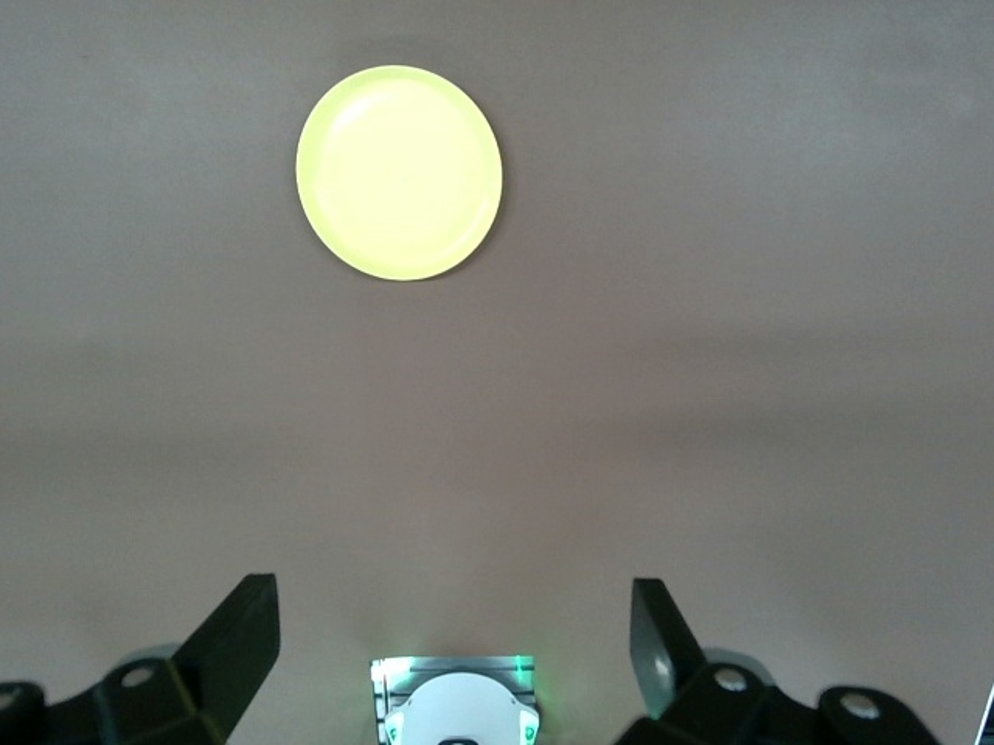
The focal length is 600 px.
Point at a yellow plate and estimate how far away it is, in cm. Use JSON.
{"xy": [398, 155], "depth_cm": 54.9}
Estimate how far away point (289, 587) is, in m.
0.69
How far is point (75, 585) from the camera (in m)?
0.68
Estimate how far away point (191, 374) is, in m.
0.61
